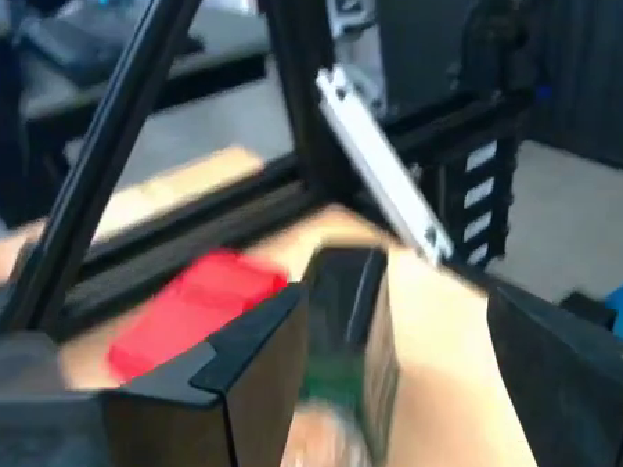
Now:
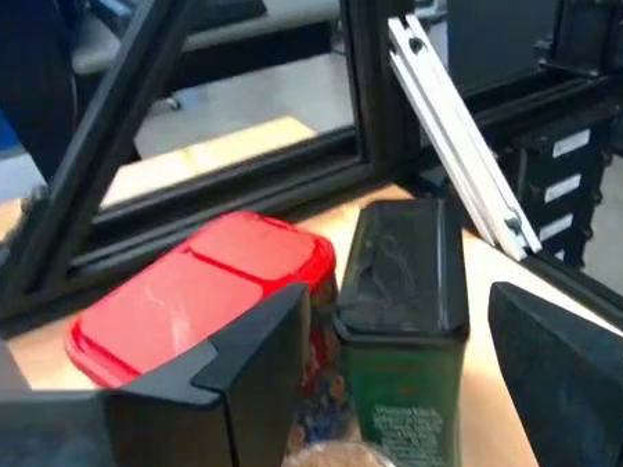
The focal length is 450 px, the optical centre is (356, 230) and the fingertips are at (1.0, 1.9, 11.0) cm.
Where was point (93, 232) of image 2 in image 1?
[80, 274]
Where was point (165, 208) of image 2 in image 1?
[139, 244]
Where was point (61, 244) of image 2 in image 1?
[56, 287]
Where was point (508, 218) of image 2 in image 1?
[428, 228]
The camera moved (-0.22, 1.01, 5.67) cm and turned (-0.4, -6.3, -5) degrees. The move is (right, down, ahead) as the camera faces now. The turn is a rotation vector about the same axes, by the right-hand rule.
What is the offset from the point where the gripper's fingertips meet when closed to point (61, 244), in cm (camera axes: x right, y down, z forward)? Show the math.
Same point in image 1: (56, 287)
Lens distortion: small
Without the rotation = (56, 287) rotated by (0.4, 6.3, 5) degrees = (120, 258)
Disparity in x = 120 - 61 = 59 px
Pixels from centre = 120 - 356 = -236 px
Depth = (focal length * move right - pixels from centre * move ahead) / disparity = (450 * (-0.22) - (-236) * 5.67) / 59 = (-99 - (-1338.12)) / 59 = 1239.12 / 59 = 21.0 cm
Right of the camera = (x - centre x) * depth / focal length = (61 - 356) * 21.0 / 450 = -13.8 cm
Down from the camera = (y - centre y) * depth / focal length = (244 - 230) * 21.0 / 450 = 0.7 cm
Offset = (right, down, depth) - fingertips = (-13.8, 0.7, 21.0) - (1.0, 1.9, 11.0) = (-14.8, -1.2, 10.0) cm
Between the fingers? no
